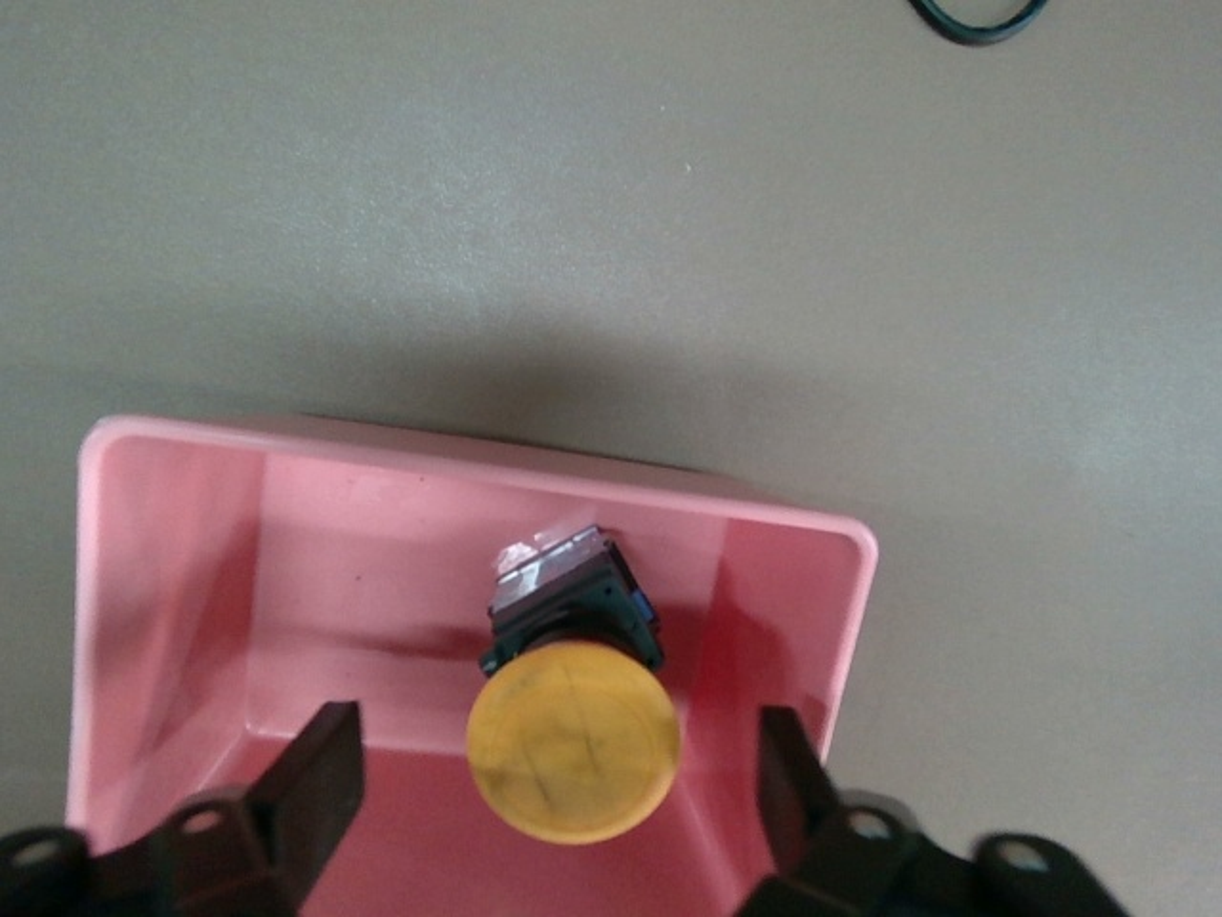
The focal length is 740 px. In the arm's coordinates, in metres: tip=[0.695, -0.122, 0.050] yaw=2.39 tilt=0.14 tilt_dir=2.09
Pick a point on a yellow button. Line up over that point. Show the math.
Yellow button: at (573, 746)
Going straight down, the gripper lands at: (567, 730)
Offset right in the image ≈ 0.000 m
Offset up in the image ≈ 0.013 m (as if seen from straight overhead; perspective puts the point's pixel below the landing spot)
Image right, in the arm's axes = (cos(yaw), sin(yaw)) = (cos(2.39), sin(2.39)) = (-0.731, 0.683)
Image up, in the arm's axes = (-sin(yaw), cos(yaw)) = (-0.683, -0.731)
Move = offset right * image right + offset up * image up = 0.000 * (-0.731, 0.683) + 0.013 * (-0.683, -0.731) = (-0.009, -0.010) m
Target = tip + move = (0.695, -0.122) + (-0.009, -0.010) = (0.686, -0.132) m
Distance to move = sqrt((-0.009)^2 + (-0.010)^2) = 0.013 m
Lined up to begin with (within 0.02 m)? 0.013 < 0.02, so yes
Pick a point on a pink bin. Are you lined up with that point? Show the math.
Pink bin: at (172, 574)
Going straight down, the gripper lands at: (567, 730)
Offset right in the image ≈ -0.079 m
Offset up in the image ≈ 0.040 m
Image right, in the arm's axes = (cos(yaw), sin(yaw)) = (cos(2.39), sin(2.39)) = (-0.731, 0.683)
Image up, in the arm's axes = (-sin(yaw), cos(yaw)) = (-0.683, -0.731)
Move = offset right * image right + offset up * image up = -0.079 * (-0.731, 0.683) + 0.040 * (-0.683, -0.731) = (0.030, -0.083) m
Target = tip + move = (0.695, -0.122) + (0.030, -0.083) = (0.725, -0.205) m
Distance to move = sqrt(0.030^2 + (-0.083)^2) = 0.088 m
Lined up (within 0.02 m)? 0.088 >= 0.02, so no
